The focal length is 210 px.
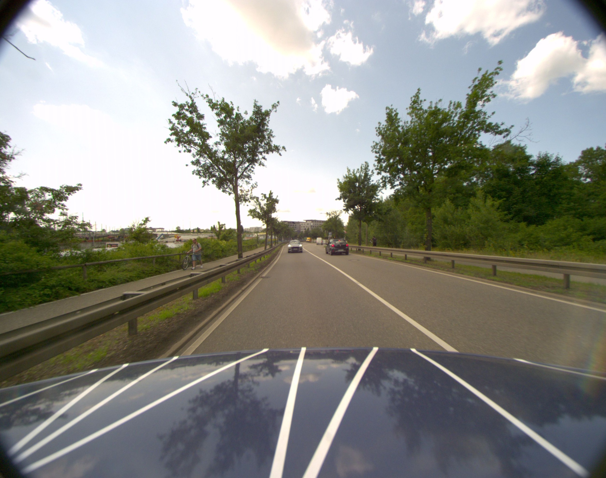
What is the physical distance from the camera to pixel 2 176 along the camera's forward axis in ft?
20.5

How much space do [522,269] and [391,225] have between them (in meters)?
22.9

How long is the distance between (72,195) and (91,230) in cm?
144

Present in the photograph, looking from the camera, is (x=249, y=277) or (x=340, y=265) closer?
(x=249, y=277)

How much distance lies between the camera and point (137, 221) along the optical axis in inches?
692

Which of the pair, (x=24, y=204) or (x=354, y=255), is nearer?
(x=24, y=204)

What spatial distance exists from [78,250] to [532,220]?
33.5 meters

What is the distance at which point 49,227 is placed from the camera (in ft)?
22.9

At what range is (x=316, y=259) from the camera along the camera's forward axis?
1756 centimetres

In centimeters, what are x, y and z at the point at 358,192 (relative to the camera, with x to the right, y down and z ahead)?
(587, -522, 2274)

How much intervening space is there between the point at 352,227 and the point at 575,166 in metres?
33.0

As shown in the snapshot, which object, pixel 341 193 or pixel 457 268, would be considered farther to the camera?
pixel 341 193

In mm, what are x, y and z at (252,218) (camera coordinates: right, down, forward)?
(-5476, -2451, 22585)

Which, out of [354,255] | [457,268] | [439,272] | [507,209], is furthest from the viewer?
[507,209]

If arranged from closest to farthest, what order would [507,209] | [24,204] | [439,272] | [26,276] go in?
[26,276], [24,204], [439,272], [507,209]

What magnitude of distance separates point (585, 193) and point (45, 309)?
46.6m

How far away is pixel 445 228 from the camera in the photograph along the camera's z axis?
69.7ft

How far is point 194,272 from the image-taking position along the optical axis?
11.0 metres

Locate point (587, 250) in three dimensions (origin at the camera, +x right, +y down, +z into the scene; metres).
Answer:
(17.92, 0.58, 13.48)

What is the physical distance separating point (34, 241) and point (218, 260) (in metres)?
9.43

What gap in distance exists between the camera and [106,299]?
6.02m

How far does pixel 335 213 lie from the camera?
3619 centimetres

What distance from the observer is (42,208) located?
749 centimetres
